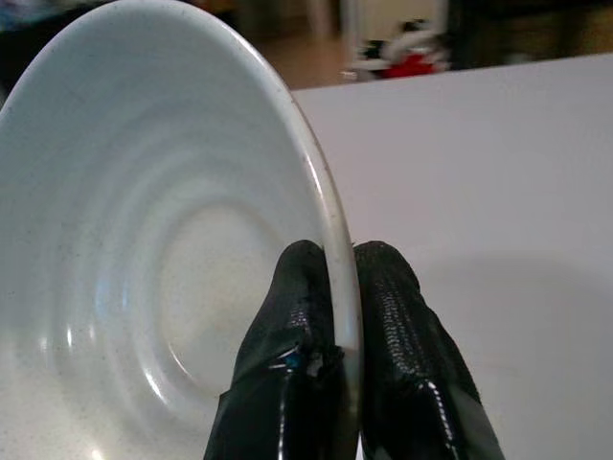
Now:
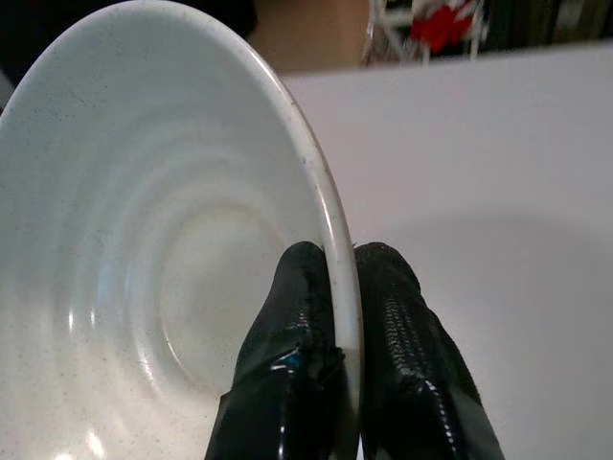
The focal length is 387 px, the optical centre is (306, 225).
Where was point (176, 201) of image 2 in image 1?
moved
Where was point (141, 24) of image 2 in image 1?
moved
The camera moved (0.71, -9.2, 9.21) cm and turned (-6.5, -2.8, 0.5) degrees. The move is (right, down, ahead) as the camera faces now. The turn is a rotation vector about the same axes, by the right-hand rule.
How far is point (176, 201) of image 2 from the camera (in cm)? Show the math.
In image 1: it moved, so can't triangulate
Estimated depth ~ 13.9 cm
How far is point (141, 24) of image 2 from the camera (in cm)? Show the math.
In image 1: it moved, so can't triangulate
Estimated depth ~ 10.0 cm
